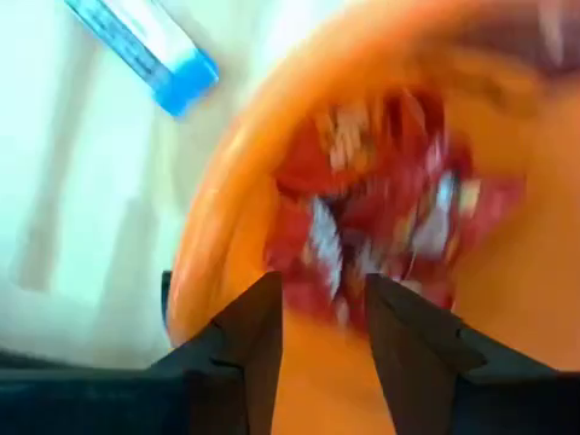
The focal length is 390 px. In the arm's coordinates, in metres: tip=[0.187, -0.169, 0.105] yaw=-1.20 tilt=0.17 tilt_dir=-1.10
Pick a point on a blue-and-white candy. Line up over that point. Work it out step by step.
Blue-and-white candy: pixel (143, 50)
Going straight down, the gripper lands at: (273, 189)
Error right in the picture: about -0.059 m
Error up in the picture: about 0.071 m
Picture right, in the arm's axes = (cos(yaw), sin(yaw)) = (cos(-1.20), sin(-1.20)) = (0.362, -0.932)
Picture up, in the arm's axes = (-sin(yaw), cos(yaw)) = (0.932, 0.362)
Move = error right * picture right + error up * picture up = -0.059 * (0.362, -0.932) + 0.071 * (0.932, 0.362) = (0.045, 0.081) m
Goal = tip + move = (0.187, -0.169) + (0.045, 0.081) = (0.232, -0.088) m
Length of the move = sqrt(0.045^2 + 0.081^2) = 0.093 m
Lined up to begin with (within 0.02 m)? 0.093 >= 0.02, so no
